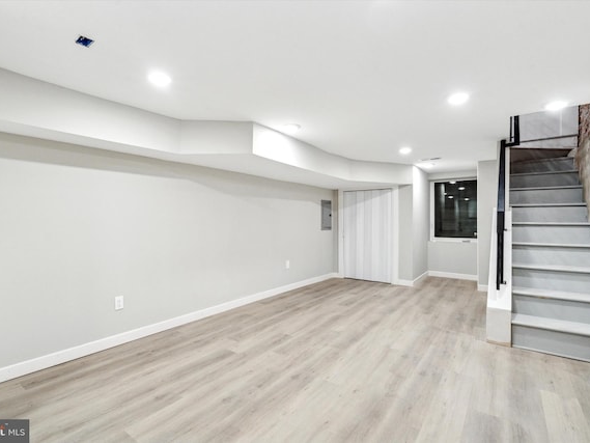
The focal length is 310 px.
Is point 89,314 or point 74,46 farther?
point 89,314

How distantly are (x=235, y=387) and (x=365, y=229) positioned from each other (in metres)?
4.44

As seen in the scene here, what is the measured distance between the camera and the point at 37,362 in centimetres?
250

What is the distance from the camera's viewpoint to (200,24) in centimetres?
163

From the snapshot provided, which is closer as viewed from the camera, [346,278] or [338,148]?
[338,148]

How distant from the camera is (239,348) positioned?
299 cm

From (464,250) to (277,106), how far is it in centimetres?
524

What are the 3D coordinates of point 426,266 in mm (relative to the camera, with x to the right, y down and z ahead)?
(2772, 939, 6631)

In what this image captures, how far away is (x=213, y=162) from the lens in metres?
3.59

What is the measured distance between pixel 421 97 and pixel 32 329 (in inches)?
145

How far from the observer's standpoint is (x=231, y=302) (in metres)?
4.23

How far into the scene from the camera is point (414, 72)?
2170 mm

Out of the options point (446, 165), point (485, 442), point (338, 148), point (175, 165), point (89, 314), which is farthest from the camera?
point (446, 165)

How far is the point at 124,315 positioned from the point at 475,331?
12.1 feet

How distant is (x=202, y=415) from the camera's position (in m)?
1.97

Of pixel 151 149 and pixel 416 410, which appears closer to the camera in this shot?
pixel 416 410

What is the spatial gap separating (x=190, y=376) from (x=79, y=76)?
2.38 m

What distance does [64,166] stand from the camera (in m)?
2.67

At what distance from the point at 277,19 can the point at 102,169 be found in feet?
7.37

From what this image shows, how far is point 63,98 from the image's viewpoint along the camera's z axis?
2.36 m

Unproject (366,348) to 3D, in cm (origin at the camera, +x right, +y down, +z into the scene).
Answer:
(69, 122, 302)

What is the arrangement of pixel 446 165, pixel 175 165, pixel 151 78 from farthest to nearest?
pixel 446 165, pixel 175 165, pixel 151 78

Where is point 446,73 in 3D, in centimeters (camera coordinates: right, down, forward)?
(105, -103, 219)
